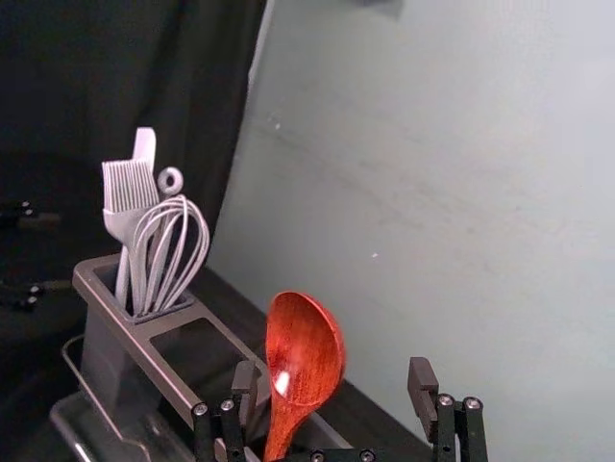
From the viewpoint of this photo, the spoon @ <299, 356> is 225 mm away.
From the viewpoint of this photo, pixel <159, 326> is 249 mm away.
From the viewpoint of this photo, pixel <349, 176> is 777 mm away.
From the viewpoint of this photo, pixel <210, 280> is 596 mm away.
